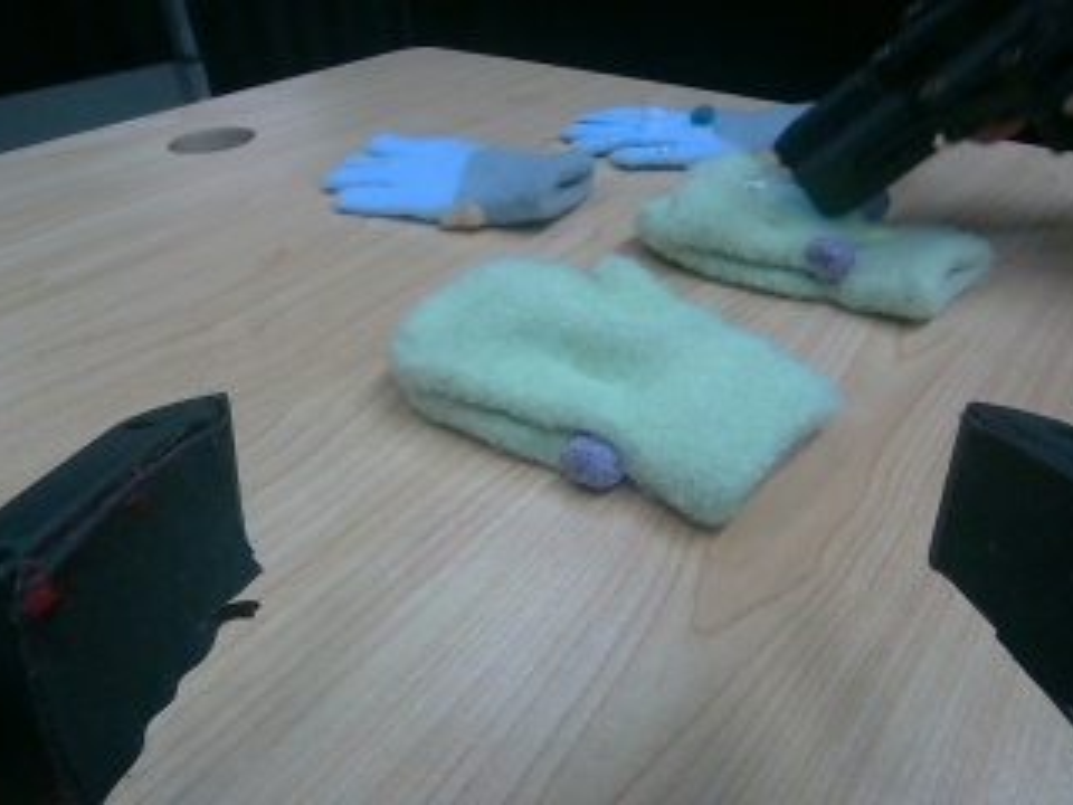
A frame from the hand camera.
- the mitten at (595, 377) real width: 4.1 inches
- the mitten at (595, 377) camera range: 7.5 inches
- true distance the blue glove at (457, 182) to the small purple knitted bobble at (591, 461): 7.5 inches
